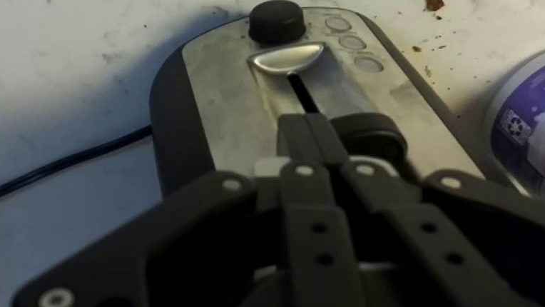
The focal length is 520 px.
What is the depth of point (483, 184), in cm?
12.1
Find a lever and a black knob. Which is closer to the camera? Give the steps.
Lever: at (372, 133), depth ≈ 20.3 cm
Black knob: at (277, 23), depth ≈ 25.6 cm
Comparison: 20.3 < 25.6
Answer: lever
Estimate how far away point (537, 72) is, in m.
0.350
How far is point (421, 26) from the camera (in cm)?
33.1
